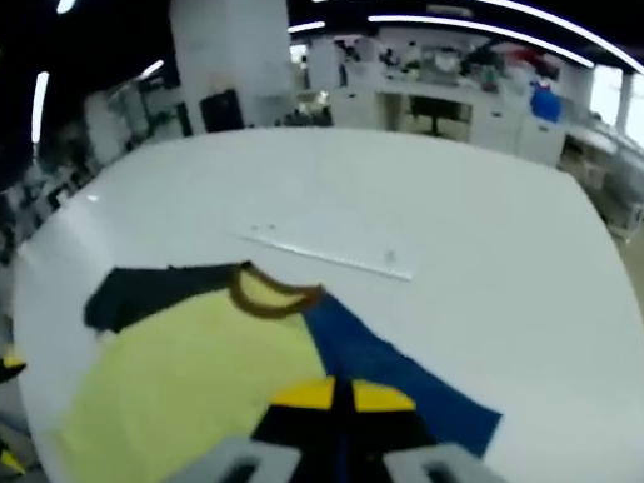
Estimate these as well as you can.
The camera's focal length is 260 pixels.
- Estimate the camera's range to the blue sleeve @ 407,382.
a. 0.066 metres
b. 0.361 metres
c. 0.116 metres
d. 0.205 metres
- d
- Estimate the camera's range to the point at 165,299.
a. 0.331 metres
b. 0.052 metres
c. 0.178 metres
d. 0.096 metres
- a
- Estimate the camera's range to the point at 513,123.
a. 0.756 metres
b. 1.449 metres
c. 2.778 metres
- b
